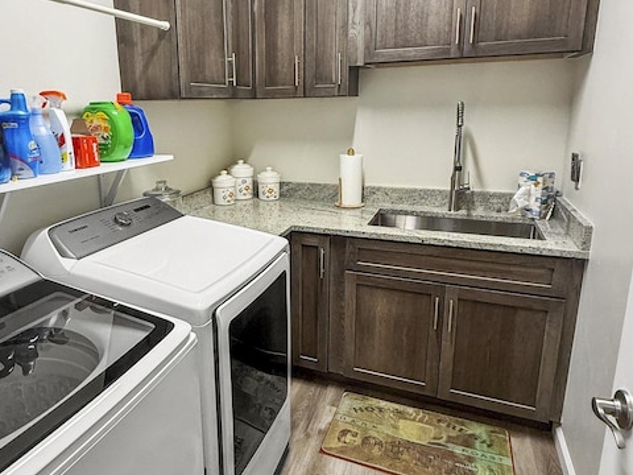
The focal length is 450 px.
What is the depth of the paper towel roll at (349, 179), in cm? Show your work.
Edges: (351, 149), (350, 208)
True size: about 33.5 cm
Size in the image = sqrt((351 - 350)^2 + (208 - 149)^2) = 59 px
Depth = focal length * true size / size in the image = 450 * 33.5 / 59 = 255.5 cm
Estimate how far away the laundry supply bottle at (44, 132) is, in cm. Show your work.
Edges: (37, 98), (50, 174)
True size: about 24.7 cm
Size in the image = sqrt((50 - 37)^2 + (174 - 98)^2) = 77 px
Depth = focal length * true size / size in the image = 450 * 24.7 / 77 = 144.4 cm
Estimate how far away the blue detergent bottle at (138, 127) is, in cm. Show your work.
Edges: (127, 92), (144, 158)
True size: about 28.0 cm
Size in the image = sqrt((144 - 127)^2 + (158 - 92)^2) = 68 px
Depth = focal length * true size / size in the image = 450 * 28.0 / 68 = 185.3 cm
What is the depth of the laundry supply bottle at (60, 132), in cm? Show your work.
Edges: (51, 90), (63, 170)
True size: about 27.1 cm
Size in the image = sqrt((63 - 51)^2 + (170 - 90)^2) = 81 px
Depth = focal length * true size / size in the image = 450 * 27.1 / 81 = 150.6 cm
